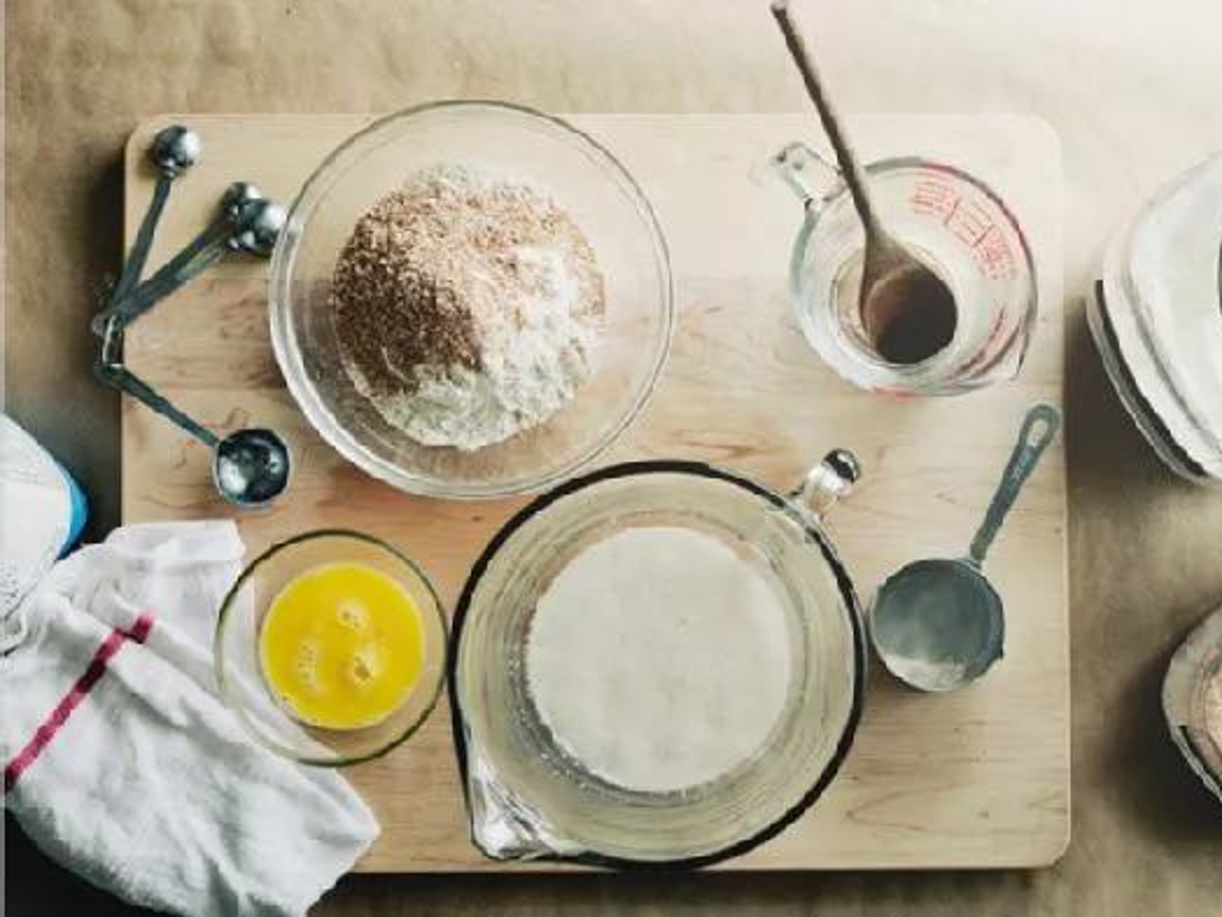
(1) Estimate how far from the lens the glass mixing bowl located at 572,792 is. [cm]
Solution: 107 centimeters
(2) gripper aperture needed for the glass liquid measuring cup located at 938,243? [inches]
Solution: 4 inches
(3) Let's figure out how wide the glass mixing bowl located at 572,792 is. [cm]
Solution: 18 centimeters
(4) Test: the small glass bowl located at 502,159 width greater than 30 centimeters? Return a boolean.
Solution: False
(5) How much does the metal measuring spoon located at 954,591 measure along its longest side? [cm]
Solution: 15 centimeters
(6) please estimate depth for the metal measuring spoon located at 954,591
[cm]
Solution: 114 centimeters
